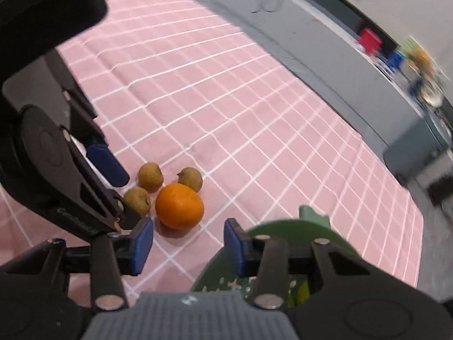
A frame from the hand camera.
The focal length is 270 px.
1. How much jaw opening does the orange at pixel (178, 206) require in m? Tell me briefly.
The width of the orange at pixel (178, 206) is 0.043 m.
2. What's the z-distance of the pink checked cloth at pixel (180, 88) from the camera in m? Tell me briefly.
The camera is separated from the pink checked cloth at pixel (180, 88) by 0.366 m.
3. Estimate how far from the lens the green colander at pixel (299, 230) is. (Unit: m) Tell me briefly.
The distance from the camera to the green colander at pixel (299, 230) is 0.204 m.
